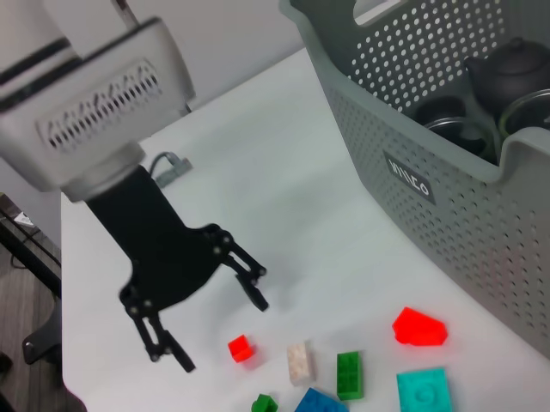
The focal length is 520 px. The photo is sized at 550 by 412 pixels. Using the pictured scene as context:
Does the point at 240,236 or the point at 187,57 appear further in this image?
the point at 187,57

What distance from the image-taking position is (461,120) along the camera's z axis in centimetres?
46.4

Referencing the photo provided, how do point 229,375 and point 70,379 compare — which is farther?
point 70,379

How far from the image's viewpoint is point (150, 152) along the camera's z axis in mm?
749

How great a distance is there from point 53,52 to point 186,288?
0.172 m

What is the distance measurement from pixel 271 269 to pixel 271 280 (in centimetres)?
1.3

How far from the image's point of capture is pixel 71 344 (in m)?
0.521

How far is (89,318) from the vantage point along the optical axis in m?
0.537

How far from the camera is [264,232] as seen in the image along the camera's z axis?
522 mm

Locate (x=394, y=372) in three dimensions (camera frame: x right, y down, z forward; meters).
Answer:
(0.079, 0.113, 0.361)

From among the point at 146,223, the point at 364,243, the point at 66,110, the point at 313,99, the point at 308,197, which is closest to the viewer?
the point at 66,110

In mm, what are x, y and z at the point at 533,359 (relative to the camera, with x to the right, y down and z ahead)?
(159, 95, 331)

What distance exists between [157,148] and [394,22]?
392mm

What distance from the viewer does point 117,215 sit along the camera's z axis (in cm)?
33.0

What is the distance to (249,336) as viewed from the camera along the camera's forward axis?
43.5 centimetres

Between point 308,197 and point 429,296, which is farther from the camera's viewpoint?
point 308,197

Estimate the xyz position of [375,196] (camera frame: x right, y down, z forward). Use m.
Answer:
(0.085, -0.012, 0.468)

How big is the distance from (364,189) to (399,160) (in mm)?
163

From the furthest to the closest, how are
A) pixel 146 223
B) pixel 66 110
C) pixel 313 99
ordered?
pixel 313 99 > pixel 146 223 > pixel 66 110

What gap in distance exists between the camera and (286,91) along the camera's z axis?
2.353 ft

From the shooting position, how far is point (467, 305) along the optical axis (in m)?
0.375

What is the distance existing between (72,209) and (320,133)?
361 mm

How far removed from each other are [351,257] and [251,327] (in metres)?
0.105
